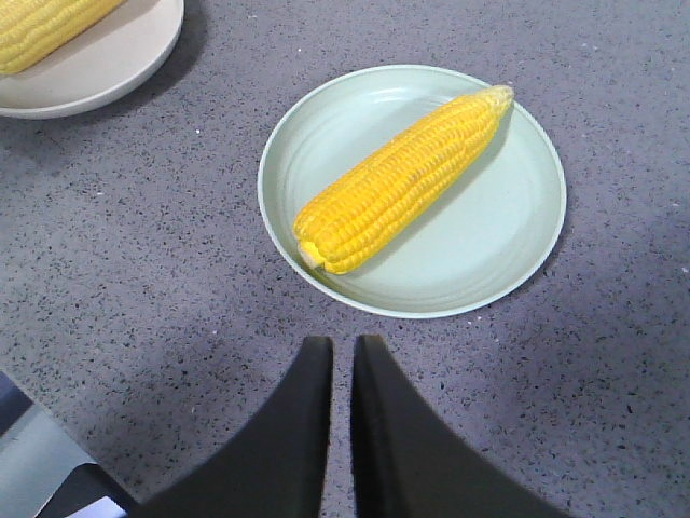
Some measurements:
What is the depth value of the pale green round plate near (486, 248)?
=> Estimated at 32.0 cm.
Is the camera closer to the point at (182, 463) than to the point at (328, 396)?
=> no
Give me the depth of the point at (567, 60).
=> Estimated at 40.0 cm.
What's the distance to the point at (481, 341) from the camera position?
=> I'd estimate 29.7 cm.
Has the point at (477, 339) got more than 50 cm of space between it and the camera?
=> no
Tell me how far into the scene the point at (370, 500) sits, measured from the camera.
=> Maybe 8.5 cm.
